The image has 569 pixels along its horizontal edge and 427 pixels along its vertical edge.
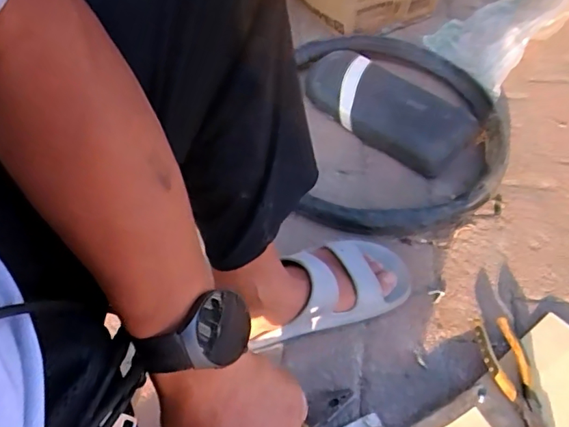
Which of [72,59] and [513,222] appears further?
[513,222]

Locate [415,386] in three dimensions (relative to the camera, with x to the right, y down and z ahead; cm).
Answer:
(16.2, 21.5, 62.3)

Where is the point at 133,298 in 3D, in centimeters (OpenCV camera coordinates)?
(-8.6, 4.8, 28.9)

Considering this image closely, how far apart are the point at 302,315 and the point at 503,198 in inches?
15.13

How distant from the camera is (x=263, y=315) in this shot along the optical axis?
585 mm

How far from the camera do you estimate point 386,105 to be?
0.825 metres

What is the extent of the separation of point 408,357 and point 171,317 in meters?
0.431

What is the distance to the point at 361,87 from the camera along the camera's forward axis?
861 millimetres

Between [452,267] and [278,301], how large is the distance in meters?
0.278

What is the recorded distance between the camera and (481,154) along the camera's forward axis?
2.731 ft

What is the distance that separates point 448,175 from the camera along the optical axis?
0.794 metres

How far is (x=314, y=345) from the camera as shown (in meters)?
0.651

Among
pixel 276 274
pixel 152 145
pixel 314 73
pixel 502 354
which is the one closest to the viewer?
pixel 152 145

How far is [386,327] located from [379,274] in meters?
0.073

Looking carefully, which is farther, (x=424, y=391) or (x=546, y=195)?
(x=546, y=195)

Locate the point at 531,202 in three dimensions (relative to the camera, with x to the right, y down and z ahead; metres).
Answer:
(0.380, -0.016, 0.773)

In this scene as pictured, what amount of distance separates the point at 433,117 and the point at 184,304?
621 millimetres

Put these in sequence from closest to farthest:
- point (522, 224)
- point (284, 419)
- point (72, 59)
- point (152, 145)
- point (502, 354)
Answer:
1. point (72, 59)
2. point (152, 145)
3. point (284, 419)
4. point (502, 354)
5. point (522, 224)

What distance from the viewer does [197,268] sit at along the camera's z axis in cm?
30.8

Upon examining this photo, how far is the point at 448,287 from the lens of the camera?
2.269ft

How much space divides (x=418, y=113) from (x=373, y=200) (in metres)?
0.176

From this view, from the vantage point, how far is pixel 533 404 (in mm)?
580

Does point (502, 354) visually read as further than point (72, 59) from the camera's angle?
Yes
